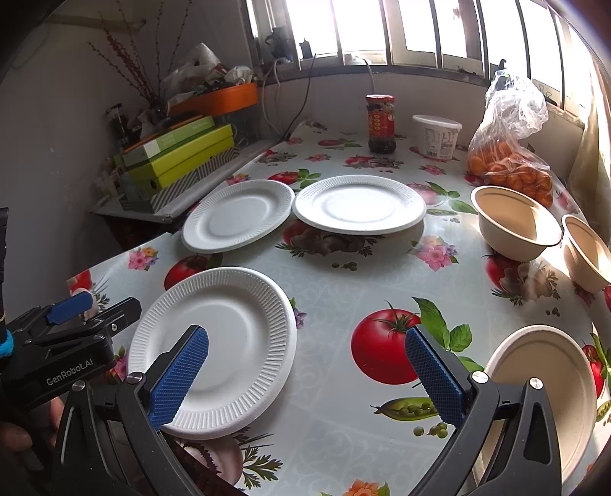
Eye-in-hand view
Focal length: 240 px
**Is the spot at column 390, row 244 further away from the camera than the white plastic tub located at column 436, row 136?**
No

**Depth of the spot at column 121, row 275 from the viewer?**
0.262 m.

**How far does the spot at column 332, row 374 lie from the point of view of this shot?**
I'd say 0.158 m.

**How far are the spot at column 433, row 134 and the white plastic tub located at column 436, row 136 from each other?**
0.009 m

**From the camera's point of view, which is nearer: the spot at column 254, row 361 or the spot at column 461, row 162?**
The spot at column 254, row 361.

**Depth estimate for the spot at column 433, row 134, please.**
It's roughly 0.395 m from the lens.

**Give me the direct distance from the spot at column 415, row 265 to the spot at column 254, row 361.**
Best guess: 0.178 m.

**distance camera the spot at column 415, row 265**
Roughly 0.223 m from the viewpoint.

